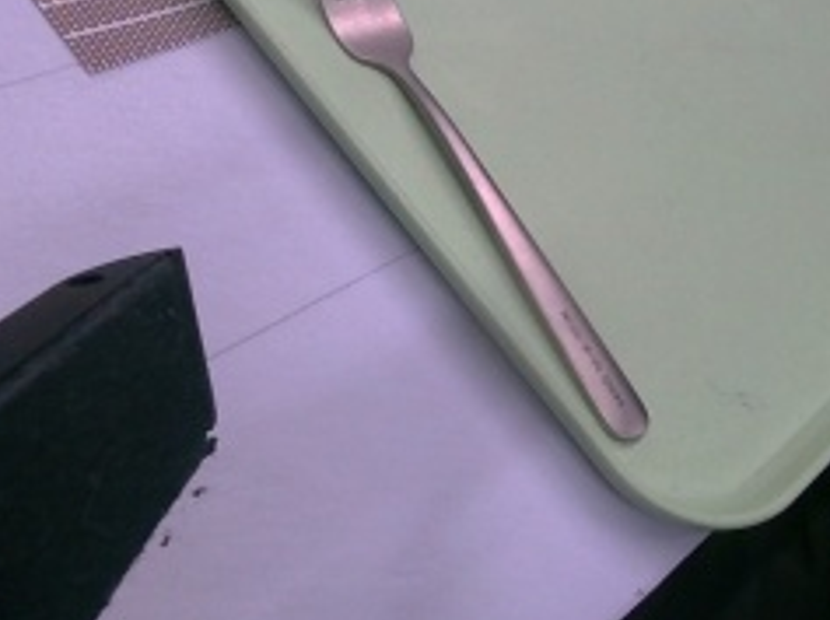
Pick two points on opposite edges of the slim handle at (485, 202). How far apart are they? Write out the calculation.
True size: about 12.9 cm
Edges: (398, 67), (636, 435)
Apparent size = sqrt((636 - 398)^2 + (435 - 67)^2) = 438 px
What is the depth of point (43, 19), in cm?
20.5
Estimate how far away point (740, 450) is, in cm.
20.6
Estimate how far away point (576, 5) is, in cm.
26.5
